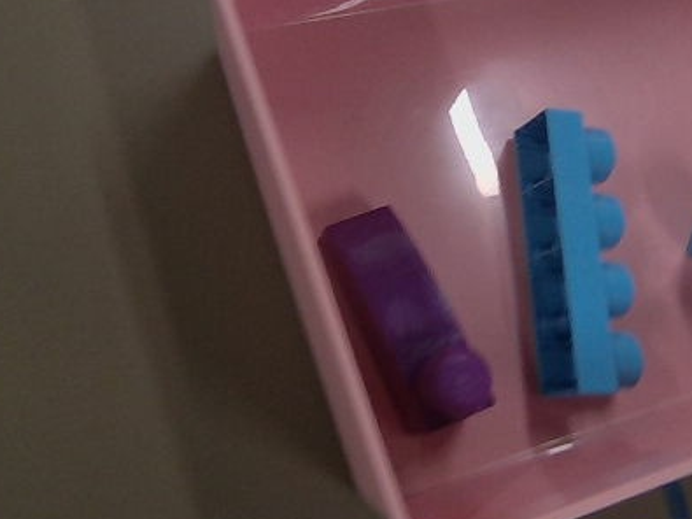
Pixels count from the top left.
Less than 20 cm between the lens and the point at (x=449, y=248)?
Nope
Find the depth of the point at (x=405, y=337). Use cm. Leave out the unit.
31.5
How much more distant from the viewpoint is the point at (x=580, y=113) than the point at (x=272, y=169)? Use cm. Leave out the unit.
9.1
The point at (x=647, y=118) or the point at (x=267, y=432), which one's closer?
point at (x=267, y=432)
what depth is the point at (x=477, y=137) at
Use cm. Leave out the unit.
38.3
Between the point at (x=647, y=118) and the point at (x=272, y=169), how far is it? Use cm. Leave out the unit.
22.5
